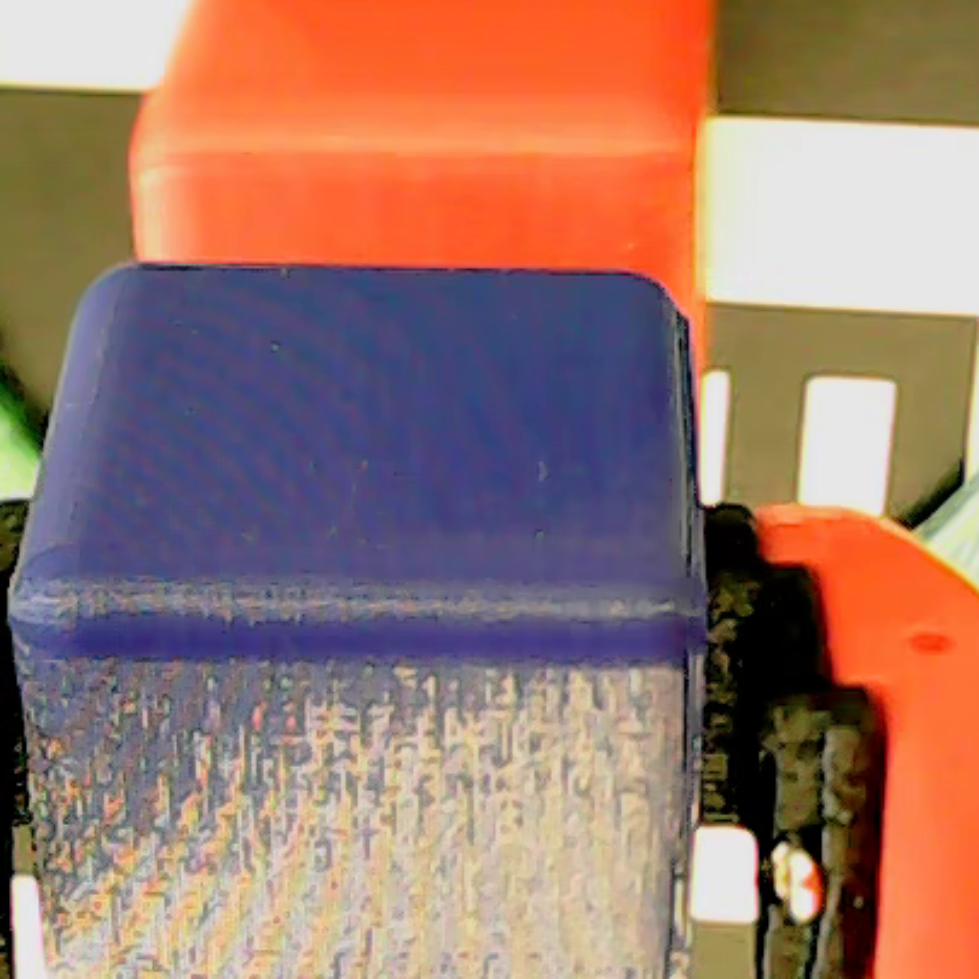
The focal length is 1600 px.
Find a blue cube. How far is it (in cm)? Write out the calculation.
Position in the image: (356, 593)
Opposite edges: (19, 669), (698, 679)
Size in the image = sqrt((698 - 19)^2 + (679 - 669)^2) = 679 px
Physical size ≈ 4.5 cm
Depth = focal length * physical size / size in the image = 1600 * 4.5 / 679 = 10.6 cm
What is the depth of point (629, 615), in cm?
10.5
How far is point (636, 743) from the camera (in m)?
0.108
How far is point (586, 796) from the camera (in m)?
0.109
